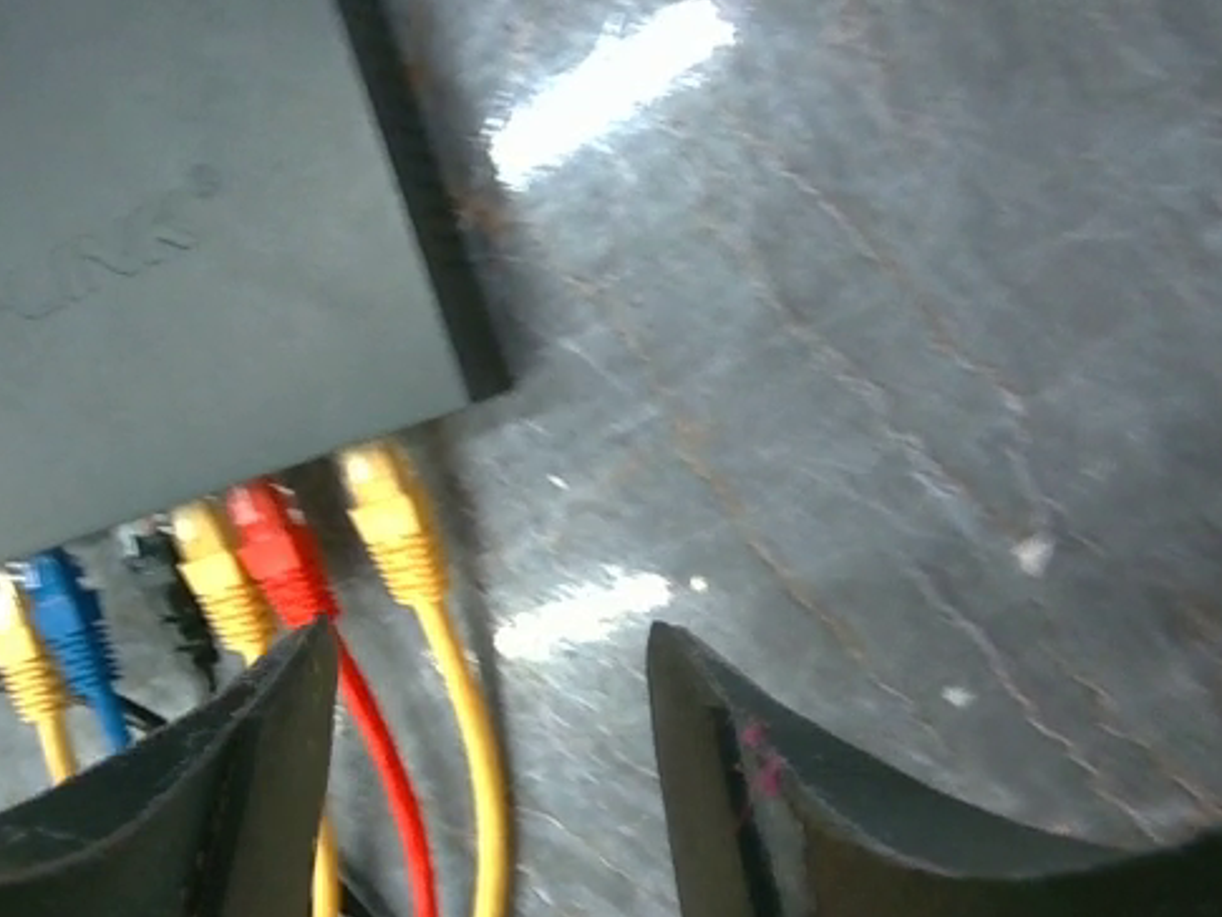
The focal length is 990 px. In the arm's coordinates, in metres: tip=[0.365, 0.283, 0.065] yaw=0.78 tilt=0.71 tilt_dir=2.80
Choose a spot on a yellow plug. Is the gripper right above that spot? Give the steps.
Yellow plug: at (394, 520)
Going straight down, the gripper lands at: (586, 561)
Offset right in the picture ≈ -0.034 m
Offset up in the picture ≈ 0.010 m
Picture right, in the arm's axes = (cos(yaw), sin(yaw)) = (cos(0.78), sin(0.78)) = (0.711, 0.703)
Picture up, in the arm's axes = (-sin(yaw), cos(yaw)) = (-0.703, 0.711)
Move = offset right * picture right + offset up * picture up = -0.034 * (0.711, 0.703) + 0.010 * (-0.703, 0.711) = (-0.031, -0.017) m
Target = tip + move = (0.365, 0.283) + (-0.031, -0.017) = (0.334, 0.266) m
Length of the move = sqrt((-0.031)^2 + (-0.017)^2) = 0.035 m
Lined up (within 0.02 m)? 0.035 >= 0.02, so no
